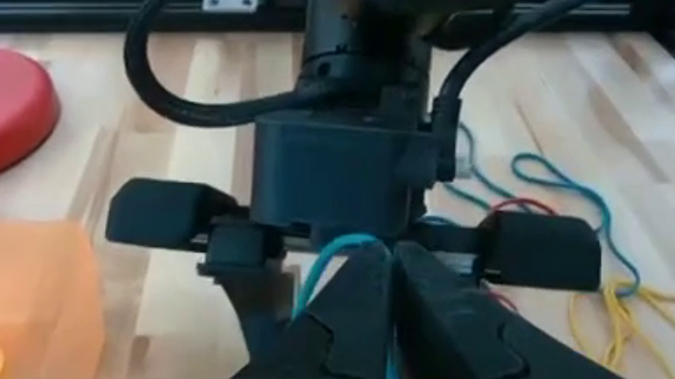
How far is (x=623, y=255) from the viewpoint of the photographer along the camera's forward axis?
350mm

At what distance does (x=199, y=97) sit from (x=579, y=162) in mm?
293

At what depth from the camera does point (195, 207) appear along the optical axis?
0.224 meters

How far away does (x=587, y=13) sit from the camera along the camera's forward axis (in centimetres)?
55.1

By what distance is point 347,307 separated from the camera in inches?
3.02

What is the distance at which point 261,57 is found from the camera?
1.631 feet

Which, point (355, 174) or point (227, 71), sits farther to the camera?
point (227, 71)

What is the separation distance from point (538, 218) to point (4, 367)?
257 mm

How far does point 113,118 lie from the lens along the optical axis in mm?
426

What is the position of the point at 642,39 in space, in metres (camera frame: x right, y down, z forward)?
(0.300, -0.148, 0.551)

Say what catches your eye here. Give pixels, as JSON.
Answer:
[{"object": "blue band", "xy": [347, 243]}]

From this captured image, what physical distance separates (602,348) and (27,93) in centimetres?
40.1

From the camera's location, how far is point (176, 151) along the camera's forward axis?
403 mm

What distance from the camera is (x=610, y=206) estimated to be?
1.248ft

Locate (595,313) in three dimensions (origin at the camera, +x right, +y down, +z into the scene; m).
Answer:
(0.143, 0.069, 0.318)

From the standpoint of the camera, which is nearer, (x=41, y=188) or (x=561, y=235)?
(x=561, y=235)

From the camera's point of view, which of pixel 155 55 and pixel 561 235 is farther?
pixel 155 55

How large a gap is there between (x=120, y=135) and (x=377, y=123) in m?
0.290
